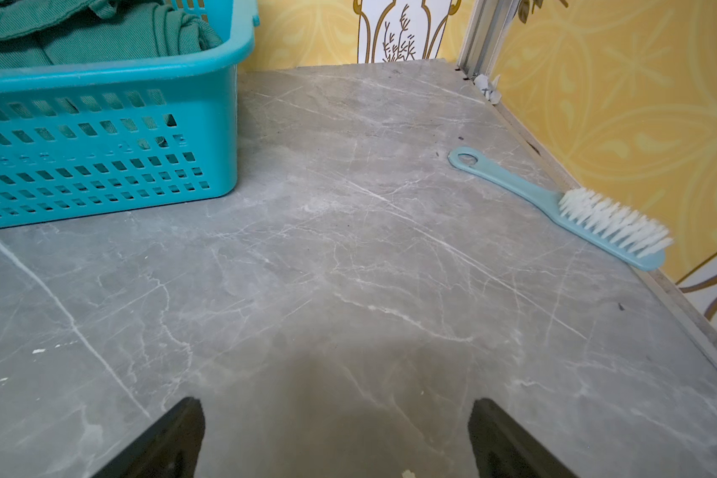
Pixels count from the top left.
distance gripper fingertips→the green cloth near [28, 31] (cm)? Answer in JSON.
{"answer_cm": 32.2}
